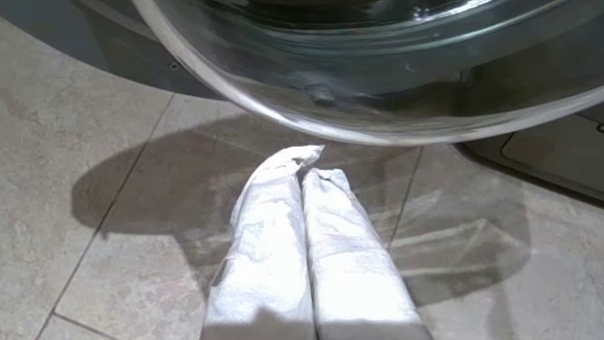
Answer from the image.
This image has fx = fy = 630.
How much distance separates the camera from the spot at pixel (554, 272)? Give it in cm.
77.4 centimeters
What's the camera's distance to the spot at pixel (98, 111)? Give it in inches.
32.2 inches
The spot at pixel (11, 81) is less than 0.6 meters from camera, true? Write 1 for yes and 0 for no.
0
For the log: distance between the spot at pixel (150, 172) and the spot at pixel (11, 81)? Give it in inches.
9.3 inches
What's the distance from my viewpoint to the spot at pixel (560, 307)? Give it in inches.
29.6 inches
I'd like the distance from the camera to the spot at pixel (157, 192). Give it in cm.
76.8 centimeters
